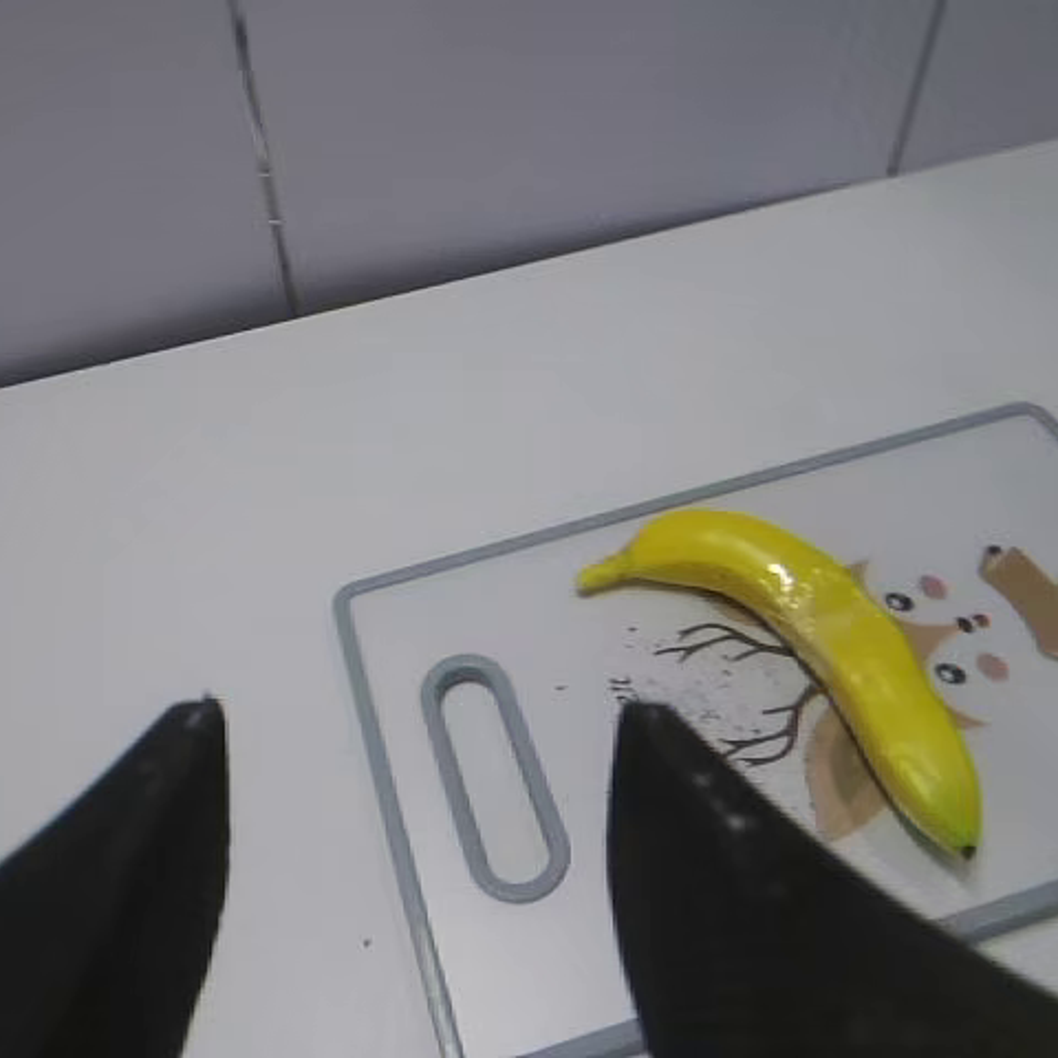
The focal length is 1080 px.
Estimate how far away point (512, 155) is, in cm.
63.5
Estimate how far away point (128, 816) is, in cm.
9.1
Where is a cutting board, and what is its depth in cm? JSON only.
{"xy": [492, 677], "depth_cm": 47.7}
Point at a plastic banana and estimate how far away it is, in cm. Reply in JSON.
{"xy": [737, 556], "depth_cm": 47.1}
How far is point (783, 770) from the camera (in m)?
0.433
